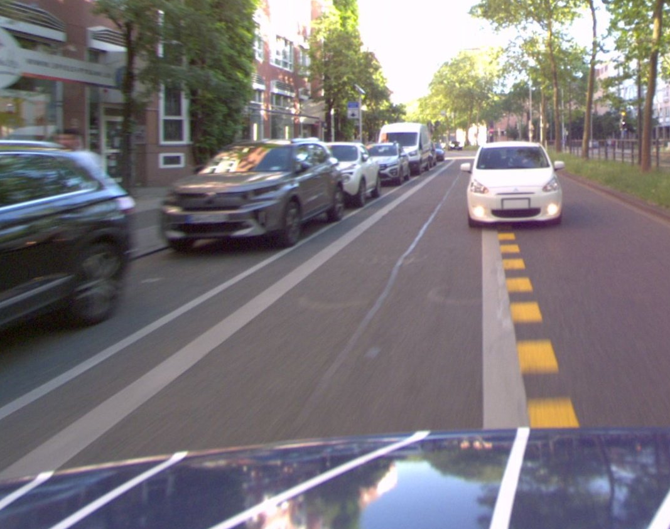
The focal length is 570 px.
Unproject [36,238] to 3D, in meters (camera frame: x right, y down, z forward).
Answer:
(-2.17, -0.27, 5.48)

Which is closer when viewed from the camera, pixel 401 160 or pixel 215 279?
pixel 215 279

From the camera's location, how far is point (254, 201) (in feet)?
28.5

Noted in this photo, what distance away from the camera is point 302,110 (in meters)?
38.1

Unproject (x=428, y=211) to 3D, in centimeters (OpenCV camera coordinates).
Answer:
(213, -112, 1321)

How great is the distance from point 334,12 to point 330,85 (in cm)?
543

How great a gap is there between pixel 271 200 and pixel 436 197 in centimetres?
808

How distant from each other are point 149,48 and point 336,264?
466 inches

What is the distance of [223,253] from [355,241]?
6.50 feet

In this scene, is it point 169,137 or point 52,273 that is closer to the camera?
point 52,273

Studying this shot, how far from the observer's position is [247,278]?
8143mm

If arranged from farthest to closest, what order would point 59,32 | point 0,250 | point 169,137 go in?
1. point 169,137
2. point 59,32
3. point 0,250

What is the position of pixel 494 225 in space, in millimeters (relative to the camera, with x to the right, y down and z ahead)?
(2549, -547, 9121)

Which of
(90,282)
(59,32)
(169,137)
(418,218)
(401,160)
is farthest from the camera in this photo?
(169,137)

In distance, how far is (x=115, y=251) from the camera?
20.8ft

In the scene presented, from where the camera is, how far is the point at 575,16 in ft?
113

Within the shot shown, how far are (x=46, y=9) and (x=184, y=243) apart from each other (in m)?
12.7

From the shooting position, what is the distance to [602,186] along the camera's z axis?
49.0 feet

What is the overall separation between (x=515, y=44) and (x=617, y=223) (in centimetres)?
3500

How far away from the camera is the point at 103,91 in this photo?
20447mm

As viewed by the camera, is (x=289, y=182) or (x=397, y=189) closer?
(x=289, y=182)

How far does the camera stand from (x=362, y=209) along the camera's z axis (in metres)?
13.9

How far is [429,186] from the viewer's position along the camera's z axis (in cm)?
2023
